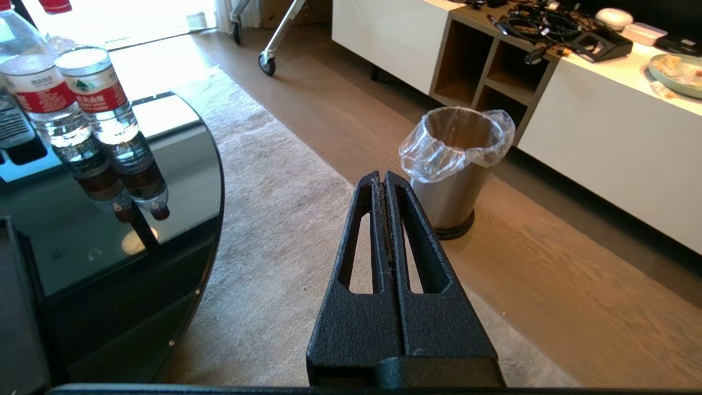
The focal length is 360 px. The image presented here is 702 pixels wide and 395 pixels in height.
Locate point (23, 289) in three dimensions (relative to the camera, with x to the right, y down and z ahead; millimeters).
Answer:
(-355, 93, 386)

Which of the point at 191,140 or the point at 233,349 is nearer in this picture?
the point at 191,140

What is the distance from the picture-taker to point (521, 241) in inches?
41.13

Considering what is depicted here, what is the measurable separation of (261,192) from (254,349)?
490mm

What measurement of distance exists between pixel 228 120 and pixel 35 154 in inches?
33.78

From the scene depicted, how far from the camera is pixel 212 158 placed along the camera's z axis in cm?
55.5

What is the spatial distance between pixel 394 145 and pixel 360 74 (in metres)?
0.54

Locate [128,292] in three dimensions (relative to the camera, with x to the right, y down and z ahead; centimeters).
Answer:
(-24.6, 9.8, 39.3)

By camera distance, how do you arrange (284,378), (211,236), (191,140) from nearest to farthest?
(211,236) < (191,140) < (284,378)

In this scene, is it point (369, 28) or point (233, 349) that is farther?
point (369, 28)

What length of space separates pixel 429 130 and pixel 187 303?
2.331 ft

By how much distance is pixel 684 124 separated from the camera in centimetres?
80.3

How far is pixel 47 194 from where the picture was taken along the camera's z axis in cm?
48.8

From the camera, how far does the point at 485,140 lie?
93.5cm

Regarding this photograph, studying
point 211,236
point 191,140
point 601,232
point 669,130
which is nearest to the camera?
point 211,236

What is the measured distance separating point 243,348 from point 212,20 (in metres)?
1.79

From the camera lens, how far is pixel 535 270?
3.209 feet

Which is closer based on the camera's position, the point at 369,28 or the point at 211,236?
the point at 211,236

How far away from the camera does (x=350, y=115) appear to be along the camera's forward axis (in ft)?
4.76

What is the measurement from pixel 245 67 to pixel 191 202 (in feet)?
4.47

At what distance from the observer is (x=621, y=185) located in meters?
0.97

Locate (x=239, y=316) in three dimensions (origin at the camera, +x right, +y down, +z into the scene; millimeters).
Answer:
(-262, 264, 839)

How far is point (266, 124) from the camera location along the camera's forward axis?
136.3cm
